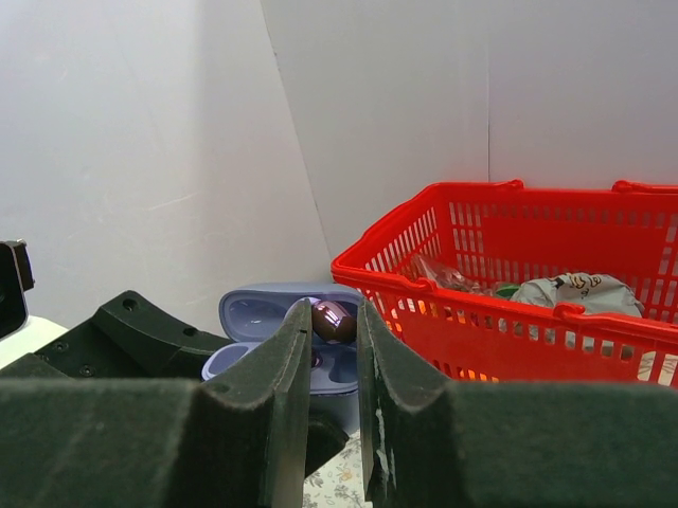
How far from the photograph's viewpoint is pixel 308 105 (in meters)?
0.85

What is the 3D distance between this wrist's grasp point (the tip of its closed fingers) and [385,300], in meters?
0.39

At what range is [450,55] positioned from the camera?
63.9 centimetres

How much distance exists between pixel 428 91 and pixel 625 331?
48.9 cm

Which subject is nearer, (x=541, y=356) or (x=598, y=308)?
(x=541, y=356)

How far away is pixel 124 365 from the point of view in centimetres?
18.6

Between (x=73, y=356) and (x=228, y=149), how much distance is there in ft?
2.20

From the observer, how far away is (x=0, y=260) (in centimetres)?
17.2

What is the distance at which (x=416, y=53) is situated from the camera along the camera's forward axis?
0.67 m

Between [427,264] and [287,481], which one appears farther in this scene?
[427,264]

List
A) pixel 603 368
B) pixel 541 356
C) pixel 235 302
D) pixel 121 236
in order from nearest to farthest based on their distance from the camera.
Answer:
1. pixel 235 302
2. pixel 603 368
3. pixel 541 356
4. pixel 121 236

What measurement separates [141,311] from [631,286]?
2.202ft

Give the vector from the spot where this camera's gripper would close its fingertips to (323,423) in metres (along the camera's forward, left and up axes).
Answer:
(-0.011, 0.004, -0.036)

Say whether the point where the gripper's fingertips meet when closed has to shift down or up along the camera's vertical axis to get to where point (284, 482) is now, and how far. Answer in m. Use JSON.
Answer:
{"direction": "down", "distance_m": 0.021}

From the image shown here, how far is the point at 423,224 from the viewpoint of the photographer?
0.72 metres

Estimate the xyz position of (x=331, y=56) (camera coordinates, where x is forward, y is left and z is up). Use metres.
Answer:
(0.766, 0.015, 0.374)

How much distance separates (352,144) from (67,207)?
508 millimetres

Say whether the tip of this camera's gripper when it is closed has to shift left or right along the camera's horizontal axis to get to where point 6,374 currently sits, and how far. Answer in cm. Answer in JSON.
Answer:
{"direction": "left", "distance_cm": 11.3}

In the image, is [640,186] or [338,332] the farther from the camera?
[640,186]

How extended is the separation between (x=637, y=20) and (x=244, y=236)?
0.69 metres

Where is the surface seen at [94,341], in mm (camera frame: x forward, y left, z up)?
(183, 109, -37)

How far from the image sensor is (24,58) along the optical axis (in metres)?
0.54

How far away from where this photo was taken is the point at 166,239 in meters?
0.72

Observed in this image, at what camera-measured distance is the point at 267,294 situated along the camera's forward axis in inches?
6.20

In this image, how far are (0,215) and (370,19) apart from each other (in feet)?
2.04

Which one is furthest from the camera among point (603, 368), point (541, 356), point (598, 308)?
point (598, 308)

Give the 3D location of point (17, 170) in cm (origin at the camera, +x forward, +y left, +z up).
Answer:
(55.3, 43.3, 11.8)
